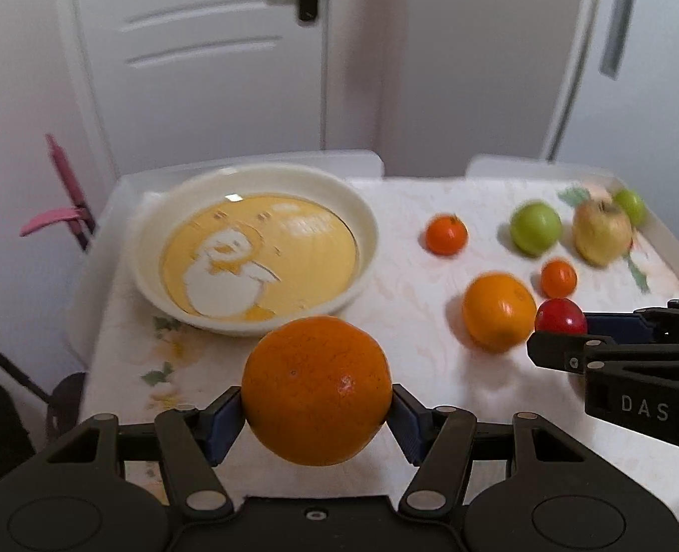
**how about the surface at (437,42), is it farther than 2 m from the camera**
No

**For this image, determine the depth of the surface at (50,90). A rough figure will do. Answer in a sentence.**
The depth is 0.73 m.

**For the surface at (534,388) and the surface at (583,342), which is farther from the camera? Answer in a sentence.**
My answer is the surface at (534,388).

